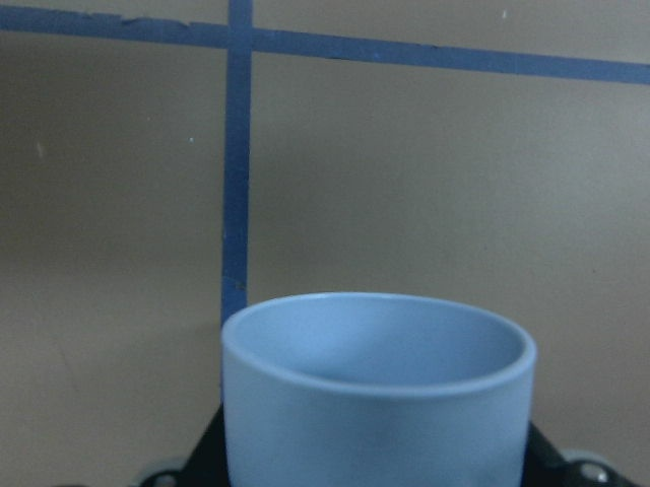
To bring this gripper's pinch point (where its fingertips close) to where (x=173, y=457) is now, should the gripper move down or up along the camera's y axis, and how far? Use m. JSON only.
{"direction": "down", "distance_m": 0.023}

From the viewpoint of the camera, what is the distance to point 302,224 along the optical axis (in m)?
0.191

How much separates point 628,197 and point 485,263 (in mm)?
78

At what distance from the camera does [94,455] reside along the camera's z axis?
0.571 ft

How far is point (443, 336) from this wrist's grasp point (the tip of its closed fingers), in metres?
0.042

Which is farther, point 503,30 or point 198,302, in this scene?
point 503,30

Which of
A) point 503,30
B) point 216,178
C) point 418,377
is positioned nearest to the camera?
point 418,377

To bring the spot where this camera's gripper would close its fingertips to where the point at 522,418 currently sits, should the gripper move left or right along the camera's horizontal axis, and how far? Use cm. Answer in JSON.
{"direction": "right", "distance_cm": 4.1}

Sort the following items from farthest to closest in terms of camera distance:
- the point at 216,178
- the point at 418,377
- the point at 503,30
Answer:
1. the point at 503,30
2. the point at 216,178
3. the point at 418,377

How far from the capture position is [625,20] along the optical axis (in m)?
0.221

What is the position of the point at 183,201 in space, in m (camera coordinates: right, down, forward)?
(-0.056, -0.017, 0.183)

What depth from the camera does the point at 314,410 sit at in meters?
0.099

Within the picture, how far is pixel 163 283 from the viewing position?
18.1 cm

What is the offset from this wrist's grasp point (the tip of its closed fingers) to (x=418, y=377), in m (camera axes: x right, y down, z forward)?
(0.020, -0.012, 0.004)

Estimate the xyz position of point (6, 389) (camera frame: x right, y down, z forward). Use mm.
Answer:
(-116, 52, 170)

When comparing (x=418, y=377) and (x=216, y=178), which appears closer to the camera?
(x=418, y=377)

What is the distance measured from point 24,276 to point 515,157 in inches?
8.01

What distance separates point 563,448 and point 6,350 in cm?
22.8

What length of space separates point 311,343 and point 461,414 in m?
0.071

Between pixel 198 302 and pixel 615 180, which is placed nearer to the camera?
pixel 198 302

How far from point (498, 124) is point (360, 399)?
15.5 centimetres

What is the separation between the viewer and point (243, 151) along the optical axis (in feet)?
0.617

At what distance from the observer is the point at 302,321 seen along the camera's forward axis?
0.172 meters

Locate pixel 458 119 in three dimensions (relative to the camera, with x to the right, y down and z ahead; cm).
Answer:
(5.7, -5.5, 20.4)

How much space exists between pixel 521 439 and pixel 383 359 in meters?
0.058

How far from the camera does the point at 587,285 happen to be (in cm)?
21.1

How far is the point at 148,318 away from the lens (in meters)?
0.179
